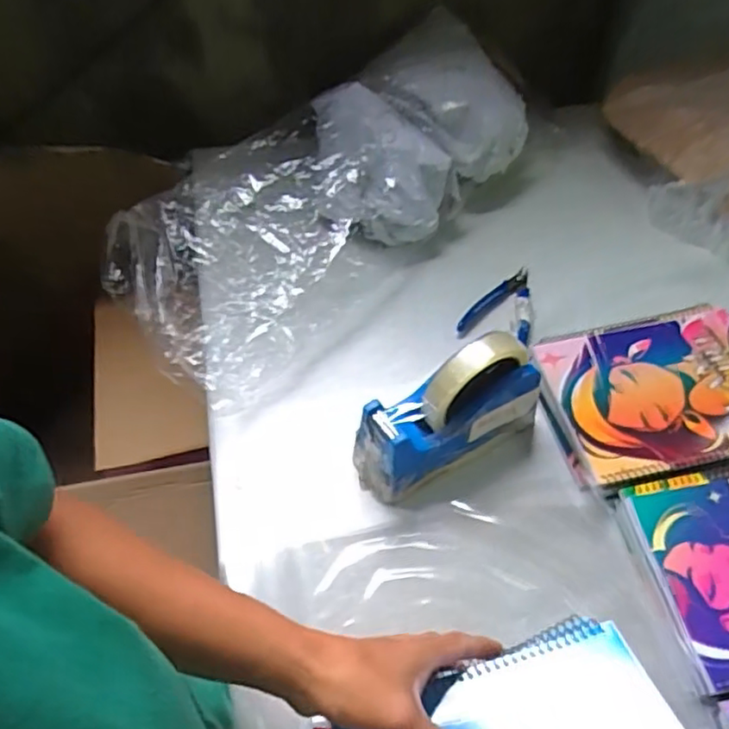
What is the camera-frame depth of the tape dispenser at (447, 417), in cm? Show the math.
Edges: (354, 466), (533, 364)
Physical size parallel to the image plane ≈ 17.0 cm
Apparent size = √((533 − 354)² + (466 − 364)²) = 206 px
Focal length ≈ 640 px
Distance = focal length × physical size ÷ apparent size = 640 × 17.0 ÷ 206 = 52.8 cm
